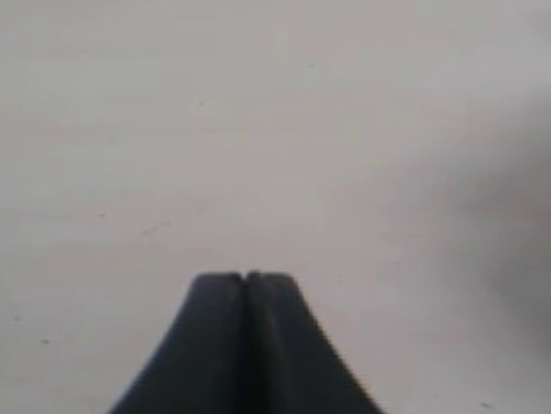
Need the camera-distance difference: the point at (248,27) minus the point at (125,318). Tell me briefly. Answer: By about 6.7 inches.
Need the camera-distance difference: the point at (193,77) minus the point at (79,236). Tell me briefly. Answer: By about 3.6 inches.
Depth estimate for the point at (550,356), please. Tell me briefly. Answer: 12.9 inches.
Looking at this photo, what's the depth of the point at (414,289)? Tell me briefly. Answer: 13.8 inches or so.
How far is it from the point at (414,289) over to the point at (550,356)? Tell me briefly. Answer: Close to 2.1 inches.
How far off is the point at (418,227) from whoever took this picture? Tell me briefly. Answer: It's roughly 14.8 inches from the lens.
